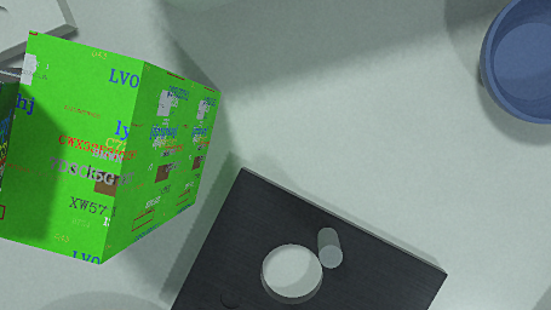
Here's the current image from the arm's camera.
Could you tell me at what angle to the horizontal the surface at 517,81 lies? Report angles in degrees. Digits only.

0

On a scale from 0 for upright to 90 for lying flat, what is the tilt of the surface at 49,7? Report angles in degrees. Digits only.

90

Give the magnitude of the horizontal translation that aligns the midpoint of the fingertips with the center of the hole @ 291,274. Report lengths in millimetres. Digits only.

55

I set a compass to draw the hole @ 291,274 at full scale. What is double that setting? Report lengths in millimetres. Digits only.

46

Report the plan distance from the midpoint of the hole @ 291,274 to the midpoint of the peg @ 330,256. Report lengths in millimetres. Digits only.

39

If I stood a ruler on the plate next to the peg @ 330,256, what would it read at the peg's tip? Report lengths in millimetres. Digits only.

53

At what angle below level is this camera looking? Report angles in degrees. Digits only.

85

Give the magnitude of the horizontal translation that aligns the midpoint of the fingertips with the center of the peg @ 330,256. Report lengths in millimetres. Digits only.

26

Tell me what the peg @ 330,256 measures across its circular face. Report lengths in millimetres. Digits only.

15

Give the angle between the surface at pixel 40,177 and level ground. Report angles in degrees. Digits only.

0

